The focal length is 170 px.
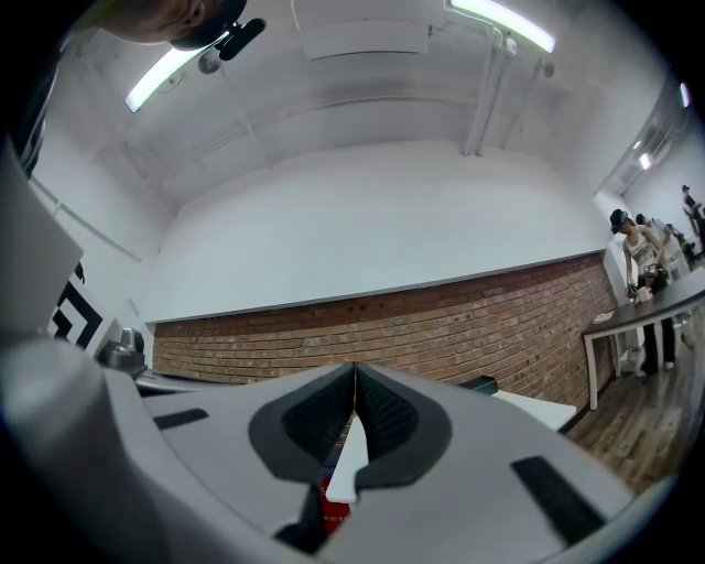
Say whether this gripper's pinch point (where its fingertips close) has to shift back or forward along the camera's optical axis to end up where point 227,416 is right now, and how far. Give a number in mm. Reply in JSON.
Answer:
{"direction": "back", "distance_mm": 69}

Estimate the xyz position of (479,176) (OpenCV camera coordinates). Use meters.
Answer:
(1.232, -1.034, 1.249)

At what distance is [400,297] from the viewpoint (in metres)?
1.043

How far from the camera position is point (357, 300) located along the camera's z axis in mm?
1072

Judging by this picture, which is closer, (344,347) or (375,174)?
(344,347)

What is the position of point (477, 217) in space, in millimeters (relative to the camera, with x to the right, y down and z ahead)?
(937, -489, 1055)

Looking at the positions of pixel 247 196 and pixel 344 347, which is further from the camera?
pixel 247 196

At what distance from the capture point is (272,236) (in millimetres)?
1202

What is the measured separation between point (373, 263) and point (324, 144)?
65.17 inches

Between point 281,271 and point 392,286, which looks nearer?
point 392,286

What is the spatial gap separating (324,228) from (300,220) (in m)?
0.237

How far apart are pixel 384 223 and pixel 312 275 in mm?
613

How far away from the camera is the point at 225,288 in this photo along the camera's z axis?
3.527 ft

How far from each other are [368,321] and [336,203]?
0.934 m

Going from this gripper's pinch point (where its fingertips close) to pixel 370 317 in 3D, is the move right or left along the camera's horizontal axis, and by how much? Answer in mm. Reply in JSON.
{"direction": "right", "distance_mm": 107}

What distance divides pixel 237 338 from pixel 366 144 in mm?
2330

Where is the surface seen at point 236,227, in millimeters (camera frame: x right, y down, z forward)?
(-1103, -506, 1323)

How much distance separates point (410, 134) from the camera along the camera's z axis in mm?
1540

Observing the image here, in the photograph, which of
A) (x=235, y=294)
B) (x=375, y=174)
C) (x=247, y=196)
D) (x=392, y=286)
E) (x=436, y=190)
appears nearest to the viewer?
(x=392, y=286)

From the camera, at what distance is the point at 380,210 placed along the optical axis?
116.6cm

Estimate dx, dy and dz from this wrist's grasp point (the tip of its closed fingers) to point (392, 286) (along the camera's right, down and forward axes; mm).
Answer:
(223, -23, 822)

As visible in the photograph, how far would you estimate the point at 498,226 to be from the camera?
100.5 centimetres

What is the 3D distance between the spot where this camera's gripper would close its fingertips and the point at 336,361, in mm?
940

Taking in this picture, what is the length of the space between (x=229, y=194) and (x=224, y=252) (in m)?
0.971

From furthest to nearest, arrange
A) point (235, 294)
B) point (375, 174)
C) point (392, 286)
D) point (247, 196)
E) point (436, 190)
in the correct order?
point (247, 196) > point (375, 174) > point (436, 190) > point (235, 294) > point (392, 286)

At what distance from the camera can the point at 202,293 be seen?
109.2cm

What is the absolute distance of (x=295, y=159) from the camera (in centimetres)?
166.5
